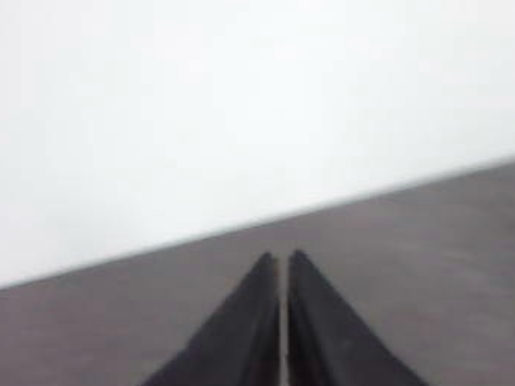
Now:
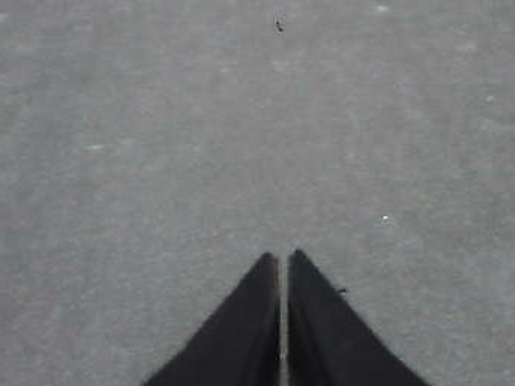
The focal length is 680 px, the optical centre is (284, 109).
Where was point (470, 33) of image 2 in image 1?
out of view
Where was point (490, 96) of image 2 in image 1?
out of view
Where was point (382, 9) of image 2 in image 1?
out of view
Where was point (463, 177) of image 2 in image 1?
out of view
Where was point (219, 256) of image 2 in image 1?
out of view
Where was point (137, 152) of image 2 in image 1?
out of view
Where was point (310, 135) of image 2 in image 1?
out of view
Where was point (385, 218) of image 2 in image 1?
out of view
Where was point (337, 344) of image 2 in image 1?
on the gripper
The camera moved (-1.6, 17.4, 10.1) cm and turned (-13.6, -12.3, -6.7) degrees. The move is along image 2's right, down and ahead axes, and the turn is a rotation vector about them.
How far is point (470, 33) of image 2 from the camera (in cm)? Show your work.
Match in image 1: out of view, so can't triangulate
Estimated depth: about 45.1 cm
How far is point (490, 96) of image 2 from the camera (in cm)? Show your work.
Match in image 1: out of view, so can't triangulate
Estimated depth: about 38.4 cm
